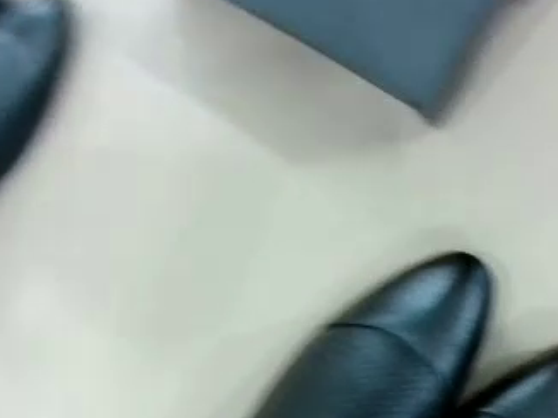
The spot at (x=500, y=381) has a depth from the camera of 30 cm.
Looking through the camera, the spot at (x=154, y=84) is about 42 cm away.
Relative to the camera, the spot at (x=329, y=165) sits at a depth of 38 cm.
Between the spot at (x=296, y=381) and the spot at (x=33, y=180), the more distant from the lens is the spot at (x=33, y=180).
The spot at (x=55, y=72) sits 43 cm from the camera.
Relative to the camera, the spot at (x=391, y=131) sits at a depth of 38 cm.
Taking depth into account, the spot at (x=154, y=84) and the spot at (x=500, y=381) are 30 cm apart.
